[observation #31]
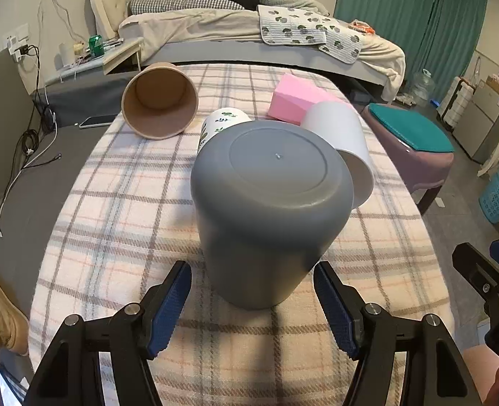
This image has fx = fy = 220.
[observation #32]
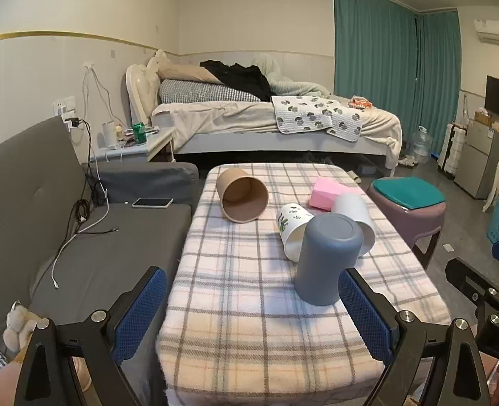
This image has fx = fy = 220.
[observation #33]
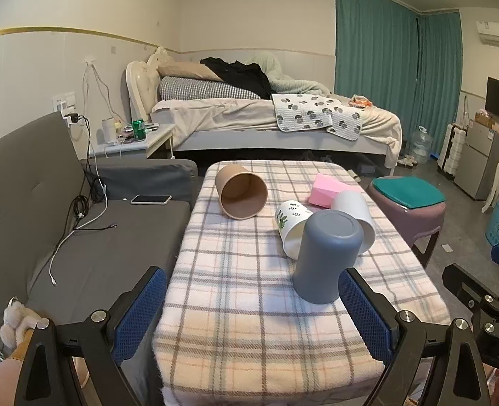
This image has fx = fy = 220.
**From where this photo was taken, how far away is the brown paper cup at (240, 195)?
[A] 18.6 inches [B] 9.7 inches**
A

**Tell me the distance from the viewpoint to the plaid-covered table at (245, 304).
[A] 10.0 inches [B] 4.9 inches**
A

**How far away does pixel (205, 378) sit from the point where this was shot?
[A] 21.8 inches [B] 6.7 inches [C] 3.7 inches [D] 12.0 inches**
B

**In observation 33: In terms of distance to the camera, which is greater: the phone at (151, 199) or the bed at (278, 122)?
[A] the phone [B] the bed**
B

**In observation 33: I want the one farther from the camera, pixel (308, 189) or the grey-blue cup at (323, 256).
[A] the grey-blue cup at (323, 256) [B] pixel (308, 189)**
B

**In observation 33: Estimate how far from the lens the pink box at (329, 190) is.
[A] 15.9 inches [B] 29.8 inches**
A

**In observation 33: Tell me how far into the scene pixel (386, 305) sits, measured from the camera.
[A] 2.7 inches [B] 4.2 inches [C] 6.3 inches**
A

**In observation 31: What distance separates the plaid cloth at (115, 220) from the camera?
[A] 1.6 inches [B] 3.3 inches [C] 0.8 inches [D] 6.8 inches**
D

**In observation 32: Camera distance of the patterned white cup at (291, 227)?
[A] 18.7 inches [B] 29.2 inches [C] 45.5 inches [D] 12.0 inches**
D

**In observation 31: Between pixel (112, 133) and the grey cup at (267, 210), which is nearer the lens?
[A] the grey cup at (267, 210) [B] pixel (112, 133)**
A

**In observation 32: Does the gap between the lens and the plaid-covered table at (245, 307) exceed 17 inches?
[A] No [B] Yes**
A

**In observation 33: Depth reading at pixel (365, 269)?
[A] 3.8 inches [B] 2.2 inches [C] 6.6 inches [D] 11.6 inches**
D

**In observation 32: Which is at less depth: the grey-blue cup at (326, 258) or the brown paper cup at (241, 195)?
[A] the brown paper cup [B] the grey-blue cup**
B

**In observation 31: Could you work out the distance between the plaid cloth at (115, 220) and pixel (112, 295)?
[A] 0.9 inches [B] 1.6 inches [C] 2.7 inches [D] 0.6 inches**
C

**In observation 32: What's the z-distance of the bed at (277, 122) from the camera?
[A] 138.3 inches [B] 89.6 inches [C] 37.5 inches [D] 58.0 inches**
D

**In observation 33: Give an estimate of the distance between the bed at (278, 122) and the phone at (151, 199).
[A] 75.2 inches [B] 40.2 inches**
B

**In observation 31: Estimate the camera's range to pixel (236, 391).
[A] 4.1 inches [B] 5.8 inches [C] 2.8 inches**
A

